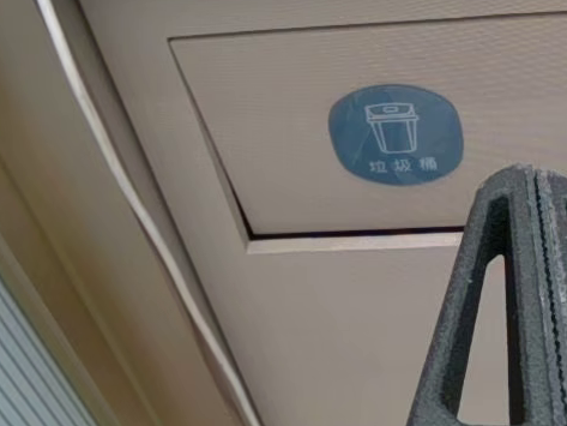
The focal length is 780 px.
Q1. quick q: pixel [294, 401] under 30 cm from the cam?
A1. No.

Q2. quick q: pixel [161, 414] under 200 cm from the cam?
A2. Yes.

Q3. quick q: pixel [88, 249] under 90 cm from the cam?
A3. Yes.

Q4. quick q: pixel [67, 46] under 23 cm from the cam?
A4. No.

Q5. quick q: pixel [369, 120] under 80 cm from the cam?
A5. Yes.

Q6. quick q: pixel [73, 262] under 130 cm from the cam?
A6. Yes.

